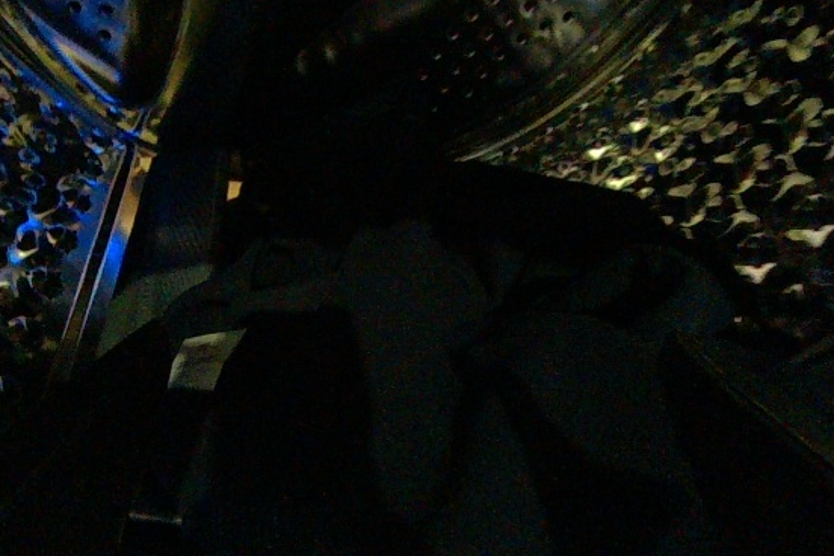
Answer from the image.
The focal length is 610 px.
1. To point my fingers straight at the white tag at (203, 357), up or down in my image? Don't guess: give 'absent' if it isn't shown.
down
